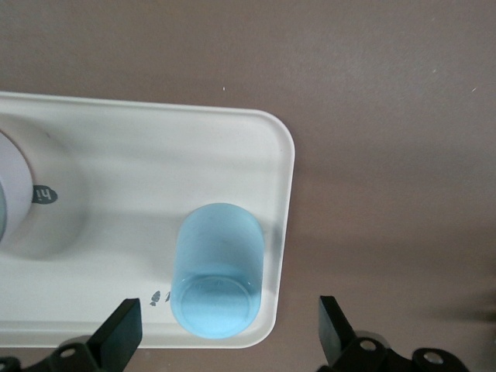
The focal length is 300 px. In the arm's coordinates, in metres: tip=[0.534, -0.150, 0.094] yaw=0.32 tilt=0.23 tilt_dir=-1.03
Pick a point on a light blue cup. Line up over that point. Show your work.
Light blue cup: pixel (215, 292)
Spot straight below the gripper: (231, 294)
Error right in the picture ≈ -0.009 m
Error up in the picture ≈ 0.002 m
Picture right, in the arm's axes = (cos(yaw), sin(yaw)) = (cos(0.32), sin(0.32)) = (0.949, 0.315)
Picture up, in the arm's axes = (-sin(yaw), cos(yaw)) = (-0.315, 0.949)
Move = error right × picture right + error up × picture up = -0.009 × (0.949, 0.315) + 0.002 × (-0.315, 0.949) = (-0.009, -0.001) m
Goal = tip + move = (0.534, -0.150) + (-0.009, -0.001) = (0.525, -0.151) m
Length of the move = √((-0.009)² + (-0.001)²) = 0.009 m
Lined up before the move (within 0.02 m)? 0.009 < 0.02, so yes
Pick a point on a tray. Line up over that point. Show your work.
Tray: pixel (121, 170)
Spot straight below the gripper: (231, 294)
Error right in the picture ≈ -0.085 m
Error up in the picture ≈ 0.054 m
Picture right, in the arm's axes = (cos(yaw), sin(yaw)) = (cos(0.32), sin(0.32)) = (0.949, 0.315)
Picture up, in the arm's axes = (-sin(yaw), cos(yaw)) = (-0.315, 0.949)
Move = error right × picture right + error up × picture up = -0.085 × (0.949, 0.315) + 0.054 × (-0.315, 0.949) = (-0.098, 0.024) m
Goal = tip + move = (0.534, -0.150) + (-0.098, 0.024) = (0.436, -0.126) m
Length of the move = √((-0.098)² + 0.024²) = 0.101 m
Lined up before the move (within 0.02 m)? 0.101 ≥ 0.02, so no
